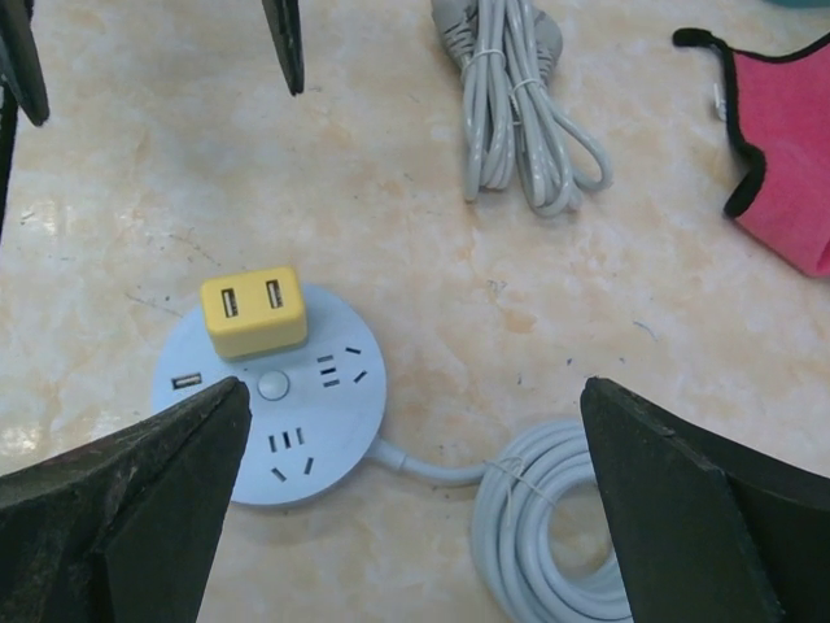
From the gripper, is the yellow adapter toward the right or left edge of the image?
(1) left (2) right
=> 1
If the gripper were moved 10 cm forward, would its fingertips pass beyond the yellow adapter?
(1) No (2) Yes
=> 2
